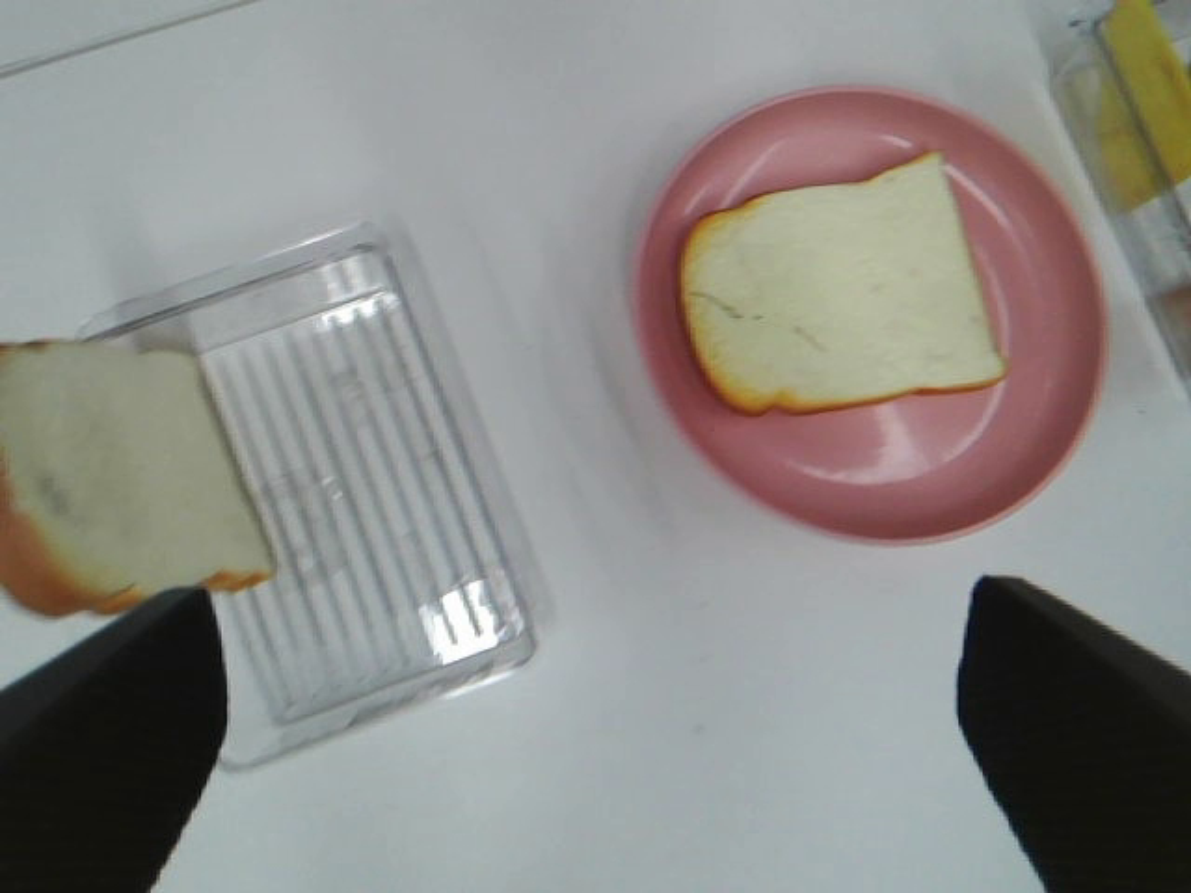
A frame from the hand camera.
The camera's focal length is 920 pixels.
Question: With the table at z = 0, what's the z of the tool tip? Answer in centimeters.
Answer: 30 cm

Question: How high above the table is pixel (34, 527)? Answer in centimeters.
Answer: 13 cm

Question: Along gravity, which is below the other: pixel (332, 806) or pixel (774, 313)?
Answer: Pixel (332, 806)

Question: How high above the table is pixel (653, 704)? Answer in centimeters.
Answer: 0 cm

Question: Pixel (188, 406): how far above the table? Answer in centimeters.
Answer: 3 cm

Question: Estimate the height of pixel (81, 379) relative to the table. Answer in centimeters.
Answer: 9 cm

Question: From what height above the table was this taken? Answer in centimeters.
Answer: 42 cm

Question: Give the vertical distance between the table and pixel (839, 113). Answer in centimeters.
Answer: 2 cm

